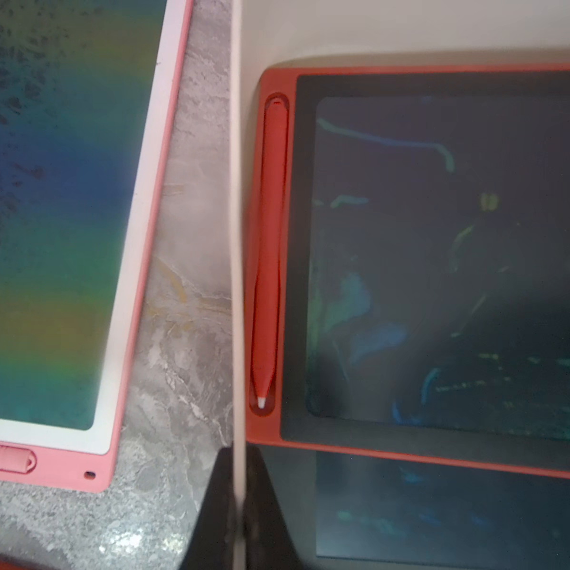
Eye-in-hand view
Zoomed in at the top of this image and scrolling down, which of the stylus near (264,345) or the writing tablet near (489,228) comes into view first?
The writing tablet
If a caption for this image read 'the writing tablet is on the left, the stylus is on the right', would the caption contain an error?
Yes
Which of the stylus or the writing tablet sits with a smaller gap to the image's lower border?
The stylus
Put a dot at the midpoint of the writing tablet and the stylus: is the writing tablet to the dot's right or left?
Right
